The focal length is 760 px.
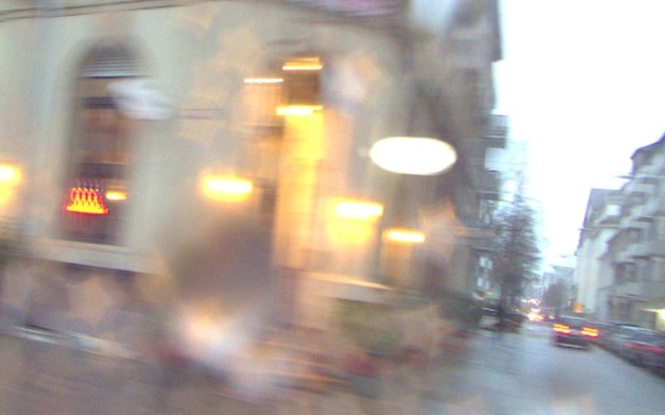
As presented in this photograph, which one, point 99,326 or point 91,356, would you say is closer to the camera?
point 91,356

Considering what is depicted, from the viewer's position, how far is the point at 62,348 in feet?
38.4

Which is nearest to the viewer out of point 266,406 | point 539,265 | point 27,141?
point 266,406

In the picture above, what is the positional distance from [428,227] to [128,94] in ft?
35.5

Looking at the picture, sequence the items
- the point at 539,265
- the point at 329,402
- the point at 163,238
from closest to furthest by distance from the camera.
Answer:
the point at 329,402 < the point at 163,238 < the point at 539,265

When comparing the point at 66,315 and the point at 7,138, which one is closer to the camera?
the point at 66,315

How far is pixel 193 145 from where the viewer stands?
1172 cm

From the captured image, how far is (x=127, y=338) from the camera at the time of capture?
467 inches

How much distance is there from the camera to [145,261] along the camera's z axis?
11.8m

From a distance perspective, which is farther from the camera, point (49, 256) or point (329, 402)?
point (49, 256)

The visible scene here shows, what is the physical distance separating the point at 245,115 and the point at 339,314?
3.29 meters

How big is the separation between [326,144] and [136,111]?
3222 millimetres

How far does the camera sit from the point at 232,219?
11591 mm

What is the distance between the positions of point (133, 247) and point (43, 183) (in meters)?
2.32

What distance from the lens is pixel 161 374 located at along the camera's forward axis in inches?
376

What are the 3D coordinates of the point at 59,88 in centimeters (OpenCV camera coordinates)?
(-478, -204, 1311)

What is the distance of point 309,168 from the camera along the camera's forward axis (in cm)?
1341

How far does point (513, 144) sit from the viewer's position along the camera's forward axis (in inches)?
399

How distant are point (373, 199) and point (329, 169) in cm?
98

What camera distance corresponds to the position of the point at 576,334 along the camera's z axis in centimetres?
4106

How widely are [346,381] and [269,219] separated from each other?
380 cm

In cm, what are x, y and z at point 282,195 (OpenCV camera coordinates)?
(-92, -21, 1395)

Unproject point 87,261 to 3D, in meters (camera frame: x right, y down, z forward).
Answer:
(-4.03, 0.84, 12.16)
